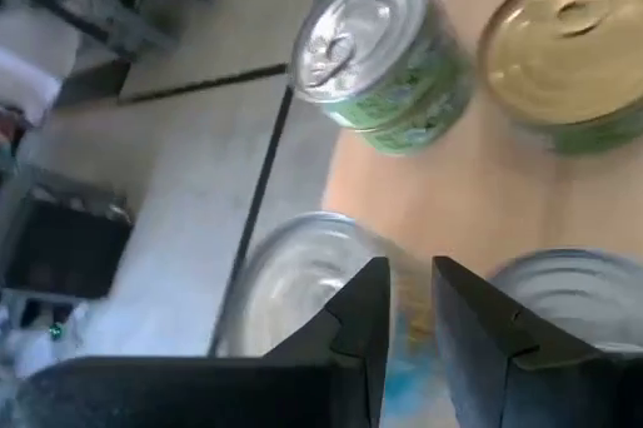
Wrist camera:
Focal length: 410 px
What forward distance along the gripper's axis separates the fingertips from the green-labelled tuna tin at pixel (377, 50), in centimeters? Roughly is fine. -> Still 10 centimeters.
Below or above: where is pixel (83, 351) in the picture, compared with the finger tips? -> Pixel (83, 351) appears below the finger tips in the picture.
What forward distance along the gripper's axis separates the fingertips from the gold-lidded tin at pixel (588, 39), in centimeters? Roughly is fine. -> Still 8 centimeters.
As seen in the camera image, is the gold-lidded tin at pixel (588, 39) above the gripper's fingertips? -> Yes.
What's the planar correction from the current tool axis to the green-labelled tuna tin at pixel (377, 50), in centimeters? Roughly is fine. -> Shift 1 centimeter to the left and 6 centimeters up.
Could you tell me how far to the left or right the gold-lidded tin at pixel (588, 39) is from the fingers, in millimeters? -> 77 millimeters to the right, roughly.
